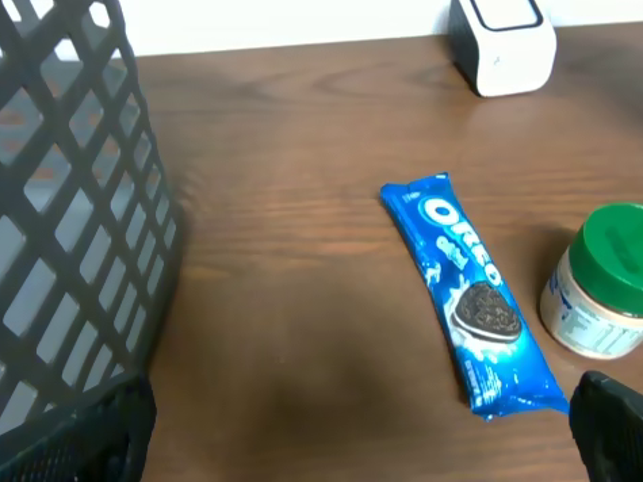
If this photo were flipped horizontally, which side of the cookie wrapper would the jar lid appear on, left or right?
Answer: left
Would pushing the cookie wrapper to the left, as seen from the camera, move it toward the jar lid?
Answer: no
